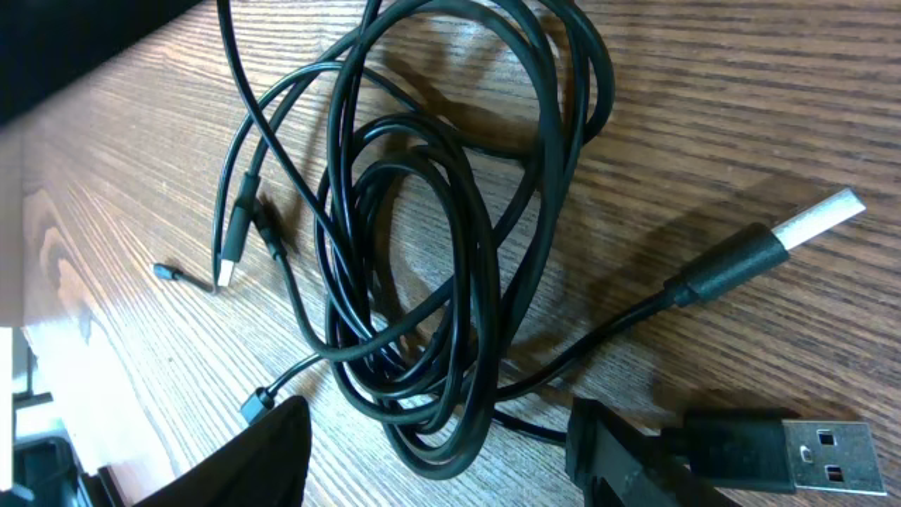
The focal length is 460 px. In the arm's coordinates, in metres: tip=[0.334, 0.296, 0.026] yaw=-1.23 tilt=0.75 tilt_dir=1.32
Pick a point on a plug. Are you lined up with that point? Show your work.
Plug: pixel (755, 449)
Spot straight below the gripper: (487, 398)
Offset right in the image ≈ 0.051 m
Offset up in the image ≈ -0.004 m
Image right, in the arm's axes = (cos(yaw), sin(yaw)) = (cos(-1.23), sin(-1.23)) = (0.334, -0.942)
Image up, in the arm's axes = (-sin(yaw), cos(yaw)) = (0.942, 0.334)
Move = offset right · image right + offset up · image up = 0.051 · (0.334, -0.942) + (-0.004) · (0.942, 0.334) = (0.013, -0.049) m
Goal = tip + move = (0.334, 0.296) + (0.013, -0.049) = (0.347, 0.247) m
Length of the move = √(0.013² + (-0.049)²) = 0.051 m
Lined up (within 0.02 m)? 0.051 ≥ 0.02, so no
